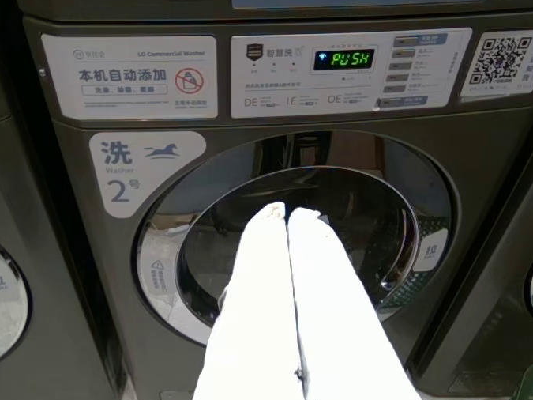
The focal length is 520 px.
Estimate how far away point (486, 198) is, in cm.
83.2
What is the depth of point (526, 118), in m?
0.717
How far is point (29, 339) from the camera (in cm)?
99.5
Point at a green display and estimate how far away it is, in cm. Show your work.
Pixel: (331, 58)
Edge pixels: (314, 61), (372, 58)
Size in the image = √((372 − 314)² + (61 − 58)²) = 58 px
Physical size ≈ 6.9 cm
Distance = focal length × physical size / size in the image = 520 × 6.9 / 58 = 61.9 cm
